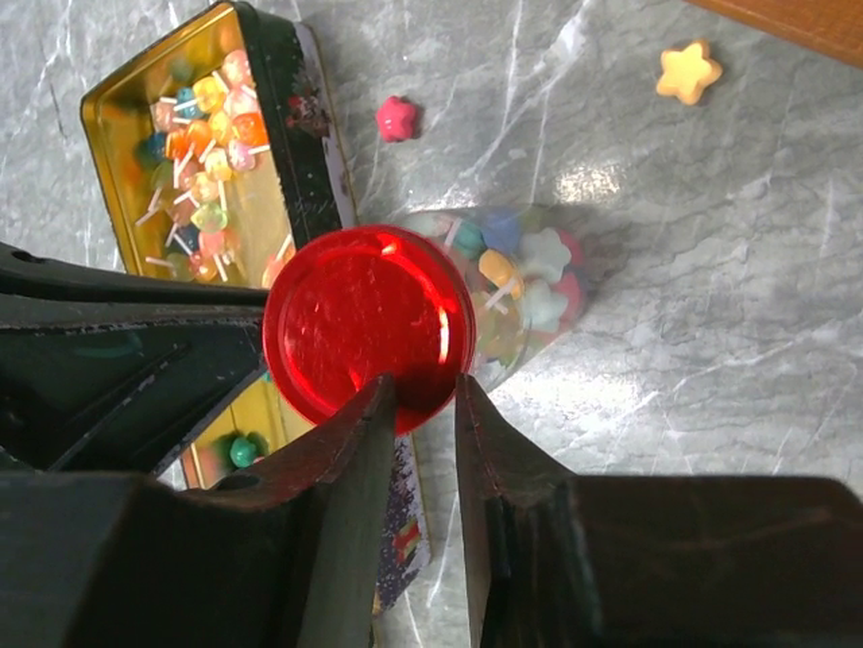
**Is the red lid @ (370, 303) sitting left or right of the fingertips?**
left

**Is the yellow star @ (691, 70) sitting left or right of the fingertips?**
right

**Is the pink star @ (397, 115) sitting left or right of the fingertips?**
left

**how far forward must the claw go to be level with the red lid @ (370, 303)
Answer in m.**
0.021 m

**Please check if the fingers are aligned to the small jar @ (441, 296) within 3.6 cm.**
yes

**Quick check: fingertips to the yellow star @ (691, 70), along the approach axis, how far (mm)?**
126 mm

